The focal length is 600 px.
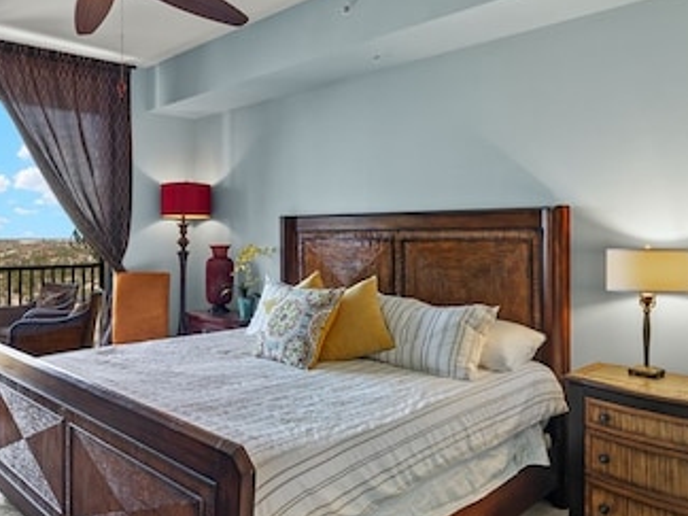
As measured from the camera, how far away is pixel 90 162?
4682 millimetres

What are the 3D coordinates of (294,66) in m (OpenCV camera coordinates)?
(-0.35, -1.27, 3.90)

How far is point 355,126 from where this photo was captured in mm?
4245

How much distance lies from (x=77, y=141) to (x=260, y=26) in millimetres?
1800

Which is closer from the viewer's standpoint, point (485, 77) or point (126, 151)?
point (485, 77)

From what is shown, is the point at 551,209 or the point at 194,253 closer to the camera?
the point at 551,209

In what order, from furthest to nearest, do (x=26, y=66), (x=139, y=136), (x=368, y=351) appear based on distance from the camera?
(x=139, y=136), (x=26, y=66), (x=368, y=351)

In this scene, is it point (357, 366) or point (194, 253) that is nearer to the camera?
point (357, 366)

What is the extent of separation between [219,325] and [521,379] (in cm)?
234

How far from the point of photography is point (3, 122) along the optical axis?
446 centimetres

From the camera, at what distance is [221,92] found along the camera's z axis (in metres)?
4.49

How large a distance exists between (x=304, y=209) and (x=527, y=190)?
69.0 inches

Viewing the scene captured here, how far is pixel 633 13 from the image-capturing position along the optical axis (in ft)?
10.1

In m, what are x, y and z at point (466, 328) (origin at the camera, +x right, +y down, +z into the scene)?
(0.57, 0.34, 3.05)

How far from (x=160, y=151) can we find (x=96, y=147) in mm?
670

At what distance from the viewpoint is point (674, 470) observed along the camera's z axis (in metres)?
2.57

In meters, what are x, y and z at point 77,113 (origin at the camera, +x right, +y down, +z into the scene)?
(-2.18, -1.18, 4.55)

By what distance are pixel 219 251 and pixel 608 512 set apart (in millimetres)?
3377

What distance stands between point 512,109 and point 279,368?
1.95 m

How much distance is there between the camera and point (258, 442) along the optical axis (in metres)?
1.90

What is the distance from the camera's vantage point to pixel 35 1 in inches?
136

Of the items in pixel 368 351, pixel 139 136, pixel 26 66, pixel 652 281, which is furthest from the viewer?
pixel 139 136

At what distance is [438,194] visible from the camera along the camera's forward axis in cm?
382
